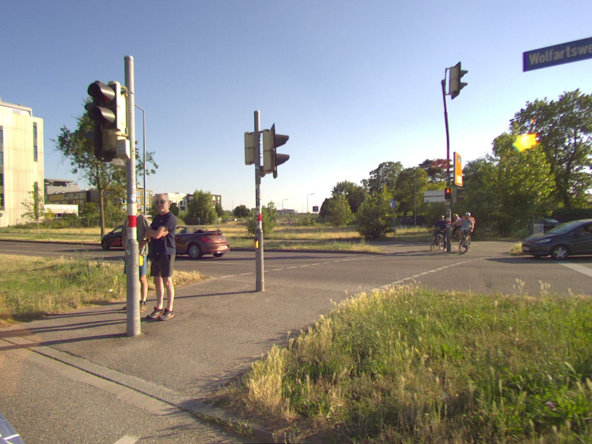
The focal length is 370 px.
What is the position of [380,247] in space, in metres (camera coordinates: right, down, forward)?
(4.22, 1.23, 18.78)

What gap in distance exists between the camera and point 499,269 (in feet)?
33.8

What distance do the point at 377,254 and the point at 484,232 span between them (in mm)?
12684

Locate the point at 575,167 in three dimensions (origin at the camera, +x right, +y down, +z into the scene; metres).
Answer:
(43.66, -8.30, 60.61)

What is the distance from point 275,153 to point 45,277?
5942 mm

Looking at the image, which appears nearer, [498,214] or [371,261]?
[371,261]

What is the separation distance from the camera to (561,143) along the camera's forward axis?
54.7 m

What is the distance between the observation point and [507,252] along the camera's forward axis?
16347 millimetres

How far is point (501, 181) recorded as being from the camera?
1036 inches

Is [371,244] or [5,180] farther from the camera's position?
[5,180]

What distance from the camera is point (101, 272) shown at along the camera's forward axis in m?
8.43

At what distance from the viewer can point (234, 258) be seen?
45.2 ft

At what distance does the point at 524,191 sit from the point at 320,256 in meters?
18.5

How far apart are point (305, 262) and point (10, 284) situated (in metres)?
7.99

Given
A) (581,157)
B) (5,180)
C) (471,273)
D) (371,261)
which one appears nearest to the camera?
(471,273)

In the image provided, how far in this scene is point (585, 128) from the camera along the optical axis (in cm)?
5563

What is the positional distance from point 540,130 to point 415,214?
28.7 metres

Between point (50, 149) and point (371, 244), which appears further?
point (50, 149)

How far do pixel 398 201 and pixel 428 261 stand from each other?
14359 millimetres

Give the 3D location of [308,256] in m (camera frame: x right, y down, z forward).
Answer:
(0.48, 1.35, 14.80)

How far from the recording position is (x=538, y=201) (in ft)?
84.8

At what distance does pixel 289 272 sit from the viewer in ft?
30.5

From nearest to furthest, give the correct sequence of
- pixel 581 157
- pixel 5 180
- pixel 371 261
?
pixel 371 261, pixel 581 157, pixel 5 180
